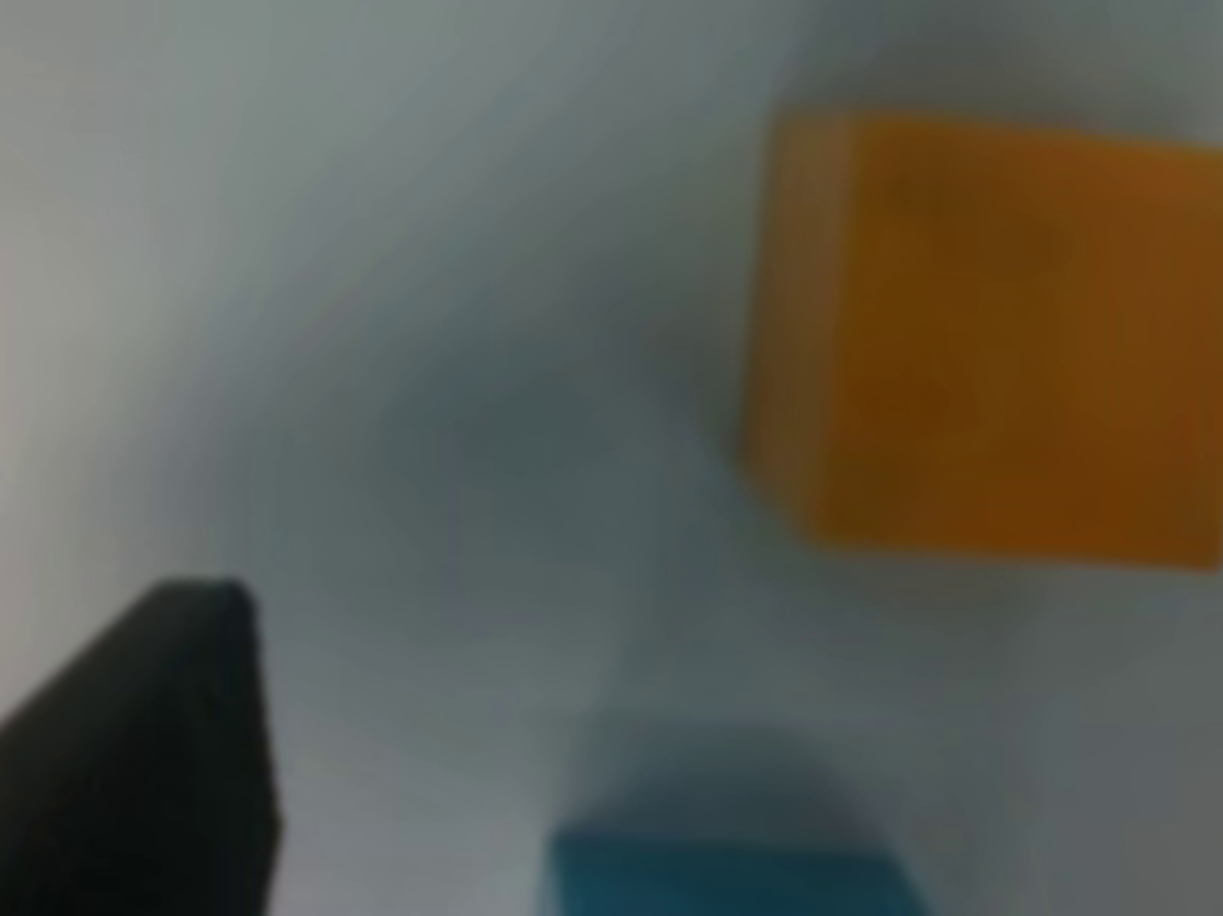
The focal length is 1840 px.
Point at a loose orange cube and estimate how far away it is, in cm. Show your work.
Pixel: (1009, 338)
Opposite edges: (975, 557), (1022, 127)
Apparent size = √((1022 − 975)² + (557 − 127)²) = 433 px
Actual size ≈ 3.7 cm
Distance = focal length × actual size / apparent size = 1840 × 3.7 / 433 = 15.7 cm
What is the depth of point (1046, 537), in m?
0.158
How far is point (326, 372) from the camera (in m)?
0.190
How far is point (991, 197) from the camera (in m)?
0.158
